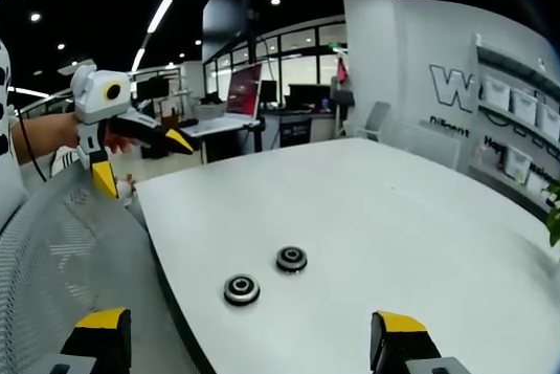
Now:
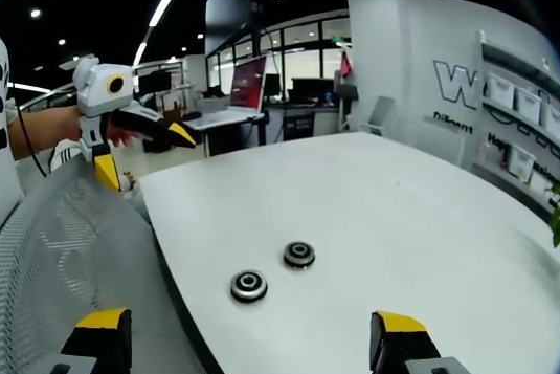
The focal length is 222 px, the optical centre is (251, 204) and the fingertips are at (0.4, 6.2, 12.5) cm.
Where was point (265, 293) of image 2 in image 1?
[257, 296]
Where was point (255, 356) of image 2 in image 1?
[248, 358]
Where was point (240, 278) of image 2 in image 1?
[232, 282]
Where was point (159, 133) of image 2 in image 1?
[156, 140]
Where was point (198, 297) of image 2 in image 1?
[193, 301]
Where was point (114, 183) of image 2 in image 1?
[111, 190]
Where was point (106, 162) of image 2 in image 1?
[103, 169]
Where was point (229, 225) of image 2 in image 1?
[224, 231]
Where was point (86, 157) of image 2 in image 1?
[84, 164]
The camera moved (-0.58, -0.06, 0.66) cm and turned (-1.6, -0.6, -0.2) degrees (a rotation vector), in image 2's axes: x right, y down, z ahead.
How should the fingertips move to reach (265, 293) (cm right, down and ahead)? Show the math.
Same point in image 1: (257, 296)
Lens distortion: small
Corrected for the turn = (257, 296) rotated by (1.6, 0.6, 0.2) degrees = (259, 289)
Disparity in x = 259 - 265 = -6 px, too small to triangulate
Depth ≈ 24.7 cm
Right of the camera ≈ 1.6 cm
Down from the camera ≈ 10.5 cm
Offset = (right, down, depth) - fingertips = (1.6, 10.5, 24.7) - (0.4, 6.2, 12.5) = (1.2, 4.3, 12.2) cm
Is that point where the fingertips would close? no
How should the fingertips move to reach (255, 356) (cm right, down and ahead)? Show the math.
Same point in image 1: (248, 358)
Lens distortion: too large to triangulate
Depth ≈ 18.5 cm
Right of the camera ≈ 0.5 cm
Down from the camera ≈ 15.3 cm
Offset = (right, down, depth) - fingertips = (0.5, 15.3, 18.5) - (0.4, 6.2, 12.5) = (0.1, 9.1, 6.0) cm
Is that point where the fingertips would close? no
